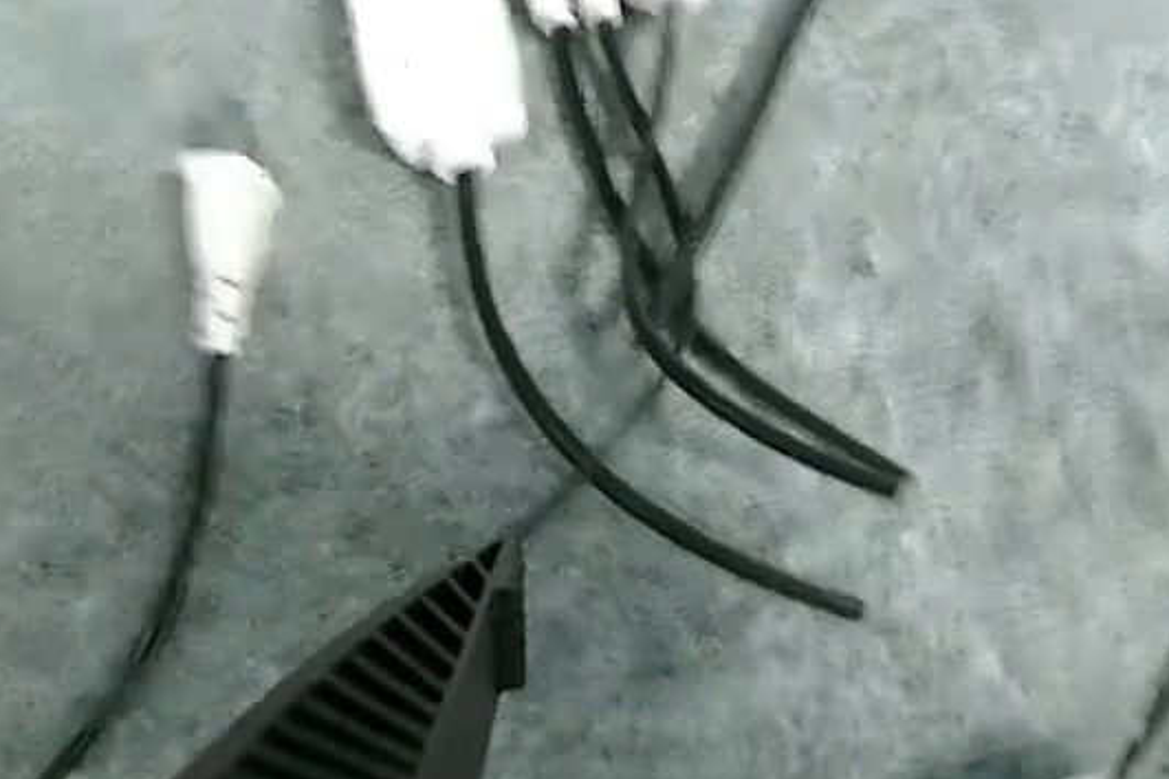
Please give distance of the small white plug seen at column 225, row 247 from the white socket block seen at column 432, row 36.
about 5.9 centimetres
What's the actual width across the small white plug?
about 1.8 centimetres
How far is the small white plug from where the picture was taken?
about 19.7 centimetres
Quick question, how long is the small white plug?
about 3.6 centimetres
